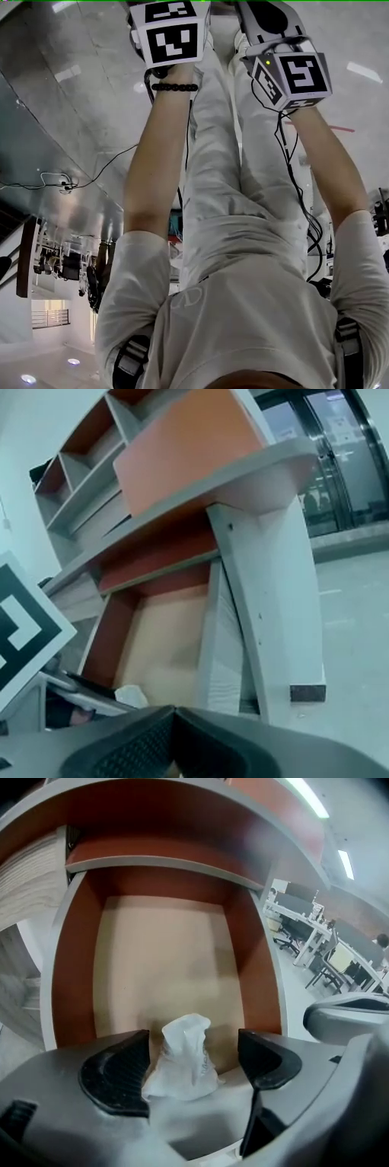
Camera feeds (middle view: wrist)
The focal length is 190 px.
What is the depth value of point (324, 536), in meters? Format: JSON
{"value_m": 2.546}
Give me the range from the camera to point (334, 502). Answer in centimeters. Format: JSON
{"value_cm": 242.6}
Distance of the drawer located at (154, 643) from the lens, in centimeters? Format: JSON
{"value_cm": 24.8}
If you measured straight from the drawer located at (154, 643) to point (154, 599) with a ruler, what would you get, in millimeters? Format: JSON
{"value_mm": 79}
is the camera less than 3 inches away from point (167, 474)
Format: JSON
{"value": false}
